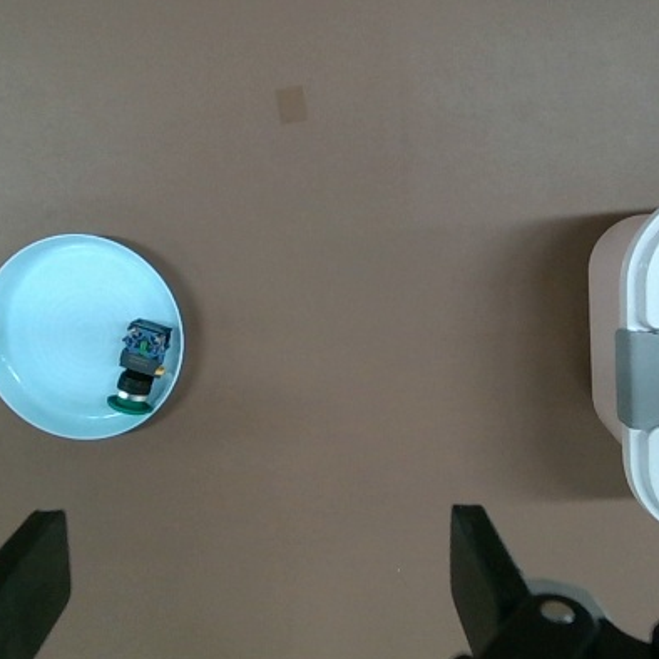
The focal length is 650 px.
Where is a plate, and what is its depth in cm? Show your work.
Location: (59, 305)
Edges: (81, 234), (81, 439)
Size in the image = 439 - 234 = 205 px
True size ≈ 18.4 cm
Depth = focal length · true size / size in the image = 650 · 18.4 / 205 = 58.3 cm
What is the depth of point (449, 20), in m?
0.54
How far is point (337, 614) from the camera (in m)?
0.61
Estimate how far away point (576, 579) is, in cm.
59.6
